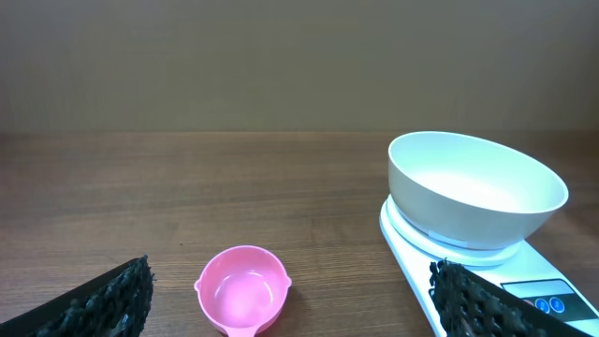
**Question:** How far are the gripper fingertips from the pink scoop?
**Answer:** ~21.1 centimetres

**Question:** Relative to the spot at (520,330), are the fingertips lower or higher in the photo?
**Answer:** higher

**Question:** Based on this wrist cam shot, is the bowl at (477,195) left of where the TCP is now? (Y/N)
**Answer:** N

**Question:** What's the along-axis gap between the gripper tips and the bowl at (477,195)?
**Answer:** ~24.8 centimetres

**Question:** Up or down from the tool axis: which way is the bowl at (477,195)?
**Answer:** down

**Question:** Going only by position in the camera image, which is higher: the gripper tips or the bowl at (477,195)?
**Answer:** the bowl at (477,195)

